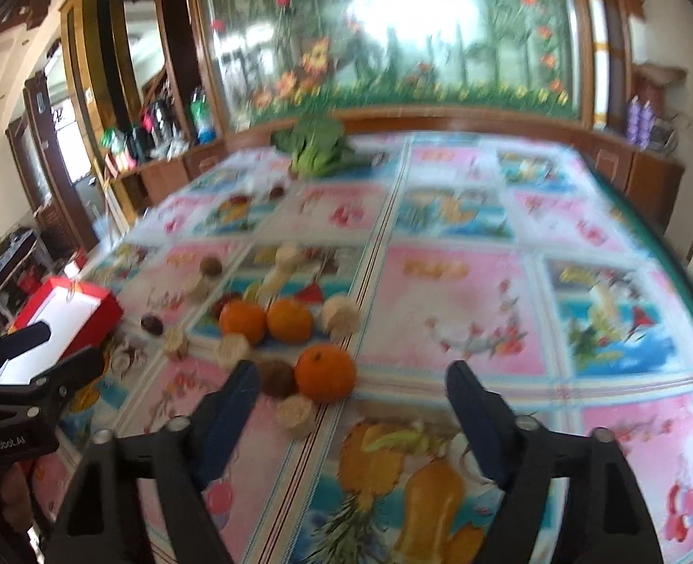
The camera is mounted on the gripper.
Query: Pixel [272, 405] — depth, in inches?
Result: 6.3
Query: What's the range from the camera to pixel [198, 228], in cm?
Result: 37.6
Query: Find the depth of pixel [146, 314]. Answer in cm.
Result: 24.8
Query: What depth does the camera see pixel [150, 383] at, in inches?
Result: 7.1
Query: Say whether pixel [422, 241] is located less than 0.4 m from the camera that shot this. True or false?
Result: True.
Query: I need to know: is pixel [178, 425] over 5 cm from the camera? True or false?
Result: True.
